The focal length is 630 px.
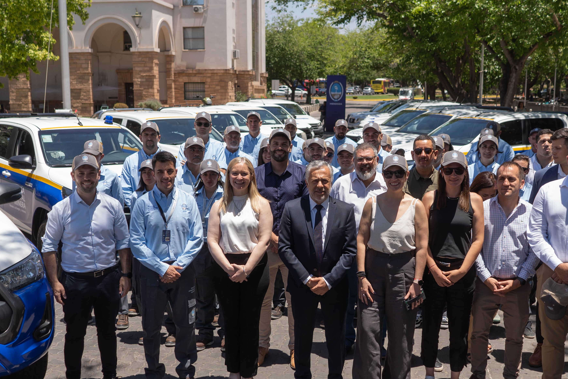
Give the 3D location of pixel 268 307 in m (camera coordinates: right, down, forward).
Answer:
(-0.15, 1.13, 6.03)

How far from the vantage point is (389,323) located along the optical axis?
16.6ft

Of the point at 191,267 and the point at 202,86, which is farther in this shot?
the point at 202,86

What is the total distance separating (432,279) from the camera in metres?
5.17

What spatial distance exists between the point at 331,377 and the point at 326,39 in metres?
69.1

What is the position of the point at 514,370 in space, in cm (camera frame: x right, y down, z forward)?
(196, 154, 518)

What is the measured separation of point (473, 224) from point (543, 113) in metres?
8.44

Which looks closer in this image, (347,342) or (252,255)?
(252,255)

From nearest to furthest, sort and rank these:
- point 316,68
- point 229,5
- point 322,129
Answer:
point 322,129
point 229,5
point 316,68

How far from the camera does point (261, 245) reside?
513 centimetres

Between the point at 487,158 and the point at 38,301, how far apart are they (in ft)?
17.1

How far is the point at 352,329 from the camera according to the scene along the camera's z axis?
6330 millimetres

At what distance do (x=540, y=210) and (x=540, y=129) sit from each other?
13.4 ft

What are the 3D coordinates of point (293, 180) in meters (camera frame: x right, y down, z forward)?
(0.11, -0.09, 6.50)

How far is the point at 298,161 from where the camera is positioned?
9504 mm

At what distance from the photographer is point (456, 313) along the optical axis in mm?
5176

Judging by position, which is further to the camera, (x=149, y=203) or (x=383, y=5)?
(x=383, y=5)

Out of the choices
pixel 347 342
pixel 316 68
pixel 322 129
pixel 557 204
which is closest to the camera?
pixel 557 204

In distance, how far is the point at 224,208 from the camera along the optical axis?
17.1 feet

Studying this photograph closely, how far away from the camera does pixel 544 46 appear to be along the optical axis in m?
27.0

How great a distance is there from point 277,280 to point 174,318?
2.18m

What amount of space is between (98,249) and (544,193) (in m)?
3.56

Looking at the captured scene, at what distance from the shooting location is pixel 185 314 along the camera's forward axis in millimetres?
5267
